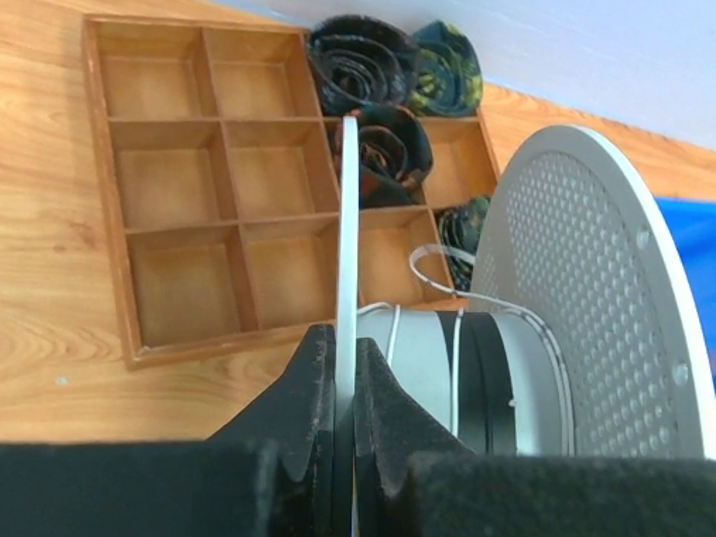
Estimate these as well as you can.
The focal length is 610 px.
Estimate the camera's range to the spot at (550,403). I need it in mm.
roughly 158 millimeters
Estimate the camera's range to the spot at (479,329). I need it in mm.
roughly 177 millimeters
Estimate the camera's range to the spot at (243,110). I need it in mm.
roughly 529 millimeters
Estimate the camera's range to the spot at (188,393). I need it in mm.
roughly 442 millimeters
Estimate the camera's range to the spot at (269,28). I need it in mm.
roughly 514 millimeters
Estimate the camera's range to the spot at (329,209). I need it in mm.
roughly 504 millimeters
